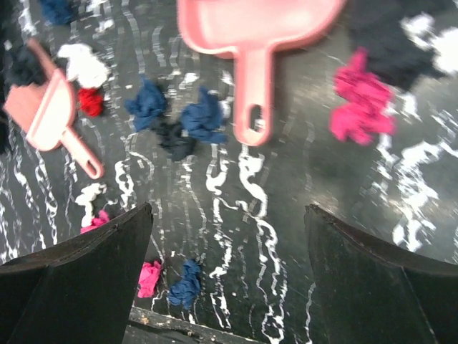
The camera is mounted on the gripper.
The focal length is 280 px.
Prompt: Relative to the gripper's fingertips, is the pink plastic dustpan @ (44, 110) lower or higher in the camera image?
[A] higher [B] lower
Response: A

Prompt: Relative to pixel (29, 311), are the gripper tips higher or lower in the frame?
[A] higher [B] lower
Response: A

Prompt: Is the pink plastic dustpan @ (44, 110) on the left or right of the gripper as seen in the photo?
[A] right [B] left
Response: B

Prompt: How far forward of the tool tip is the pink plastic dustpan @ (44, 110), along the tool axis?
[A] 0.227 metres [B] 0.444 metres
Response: A

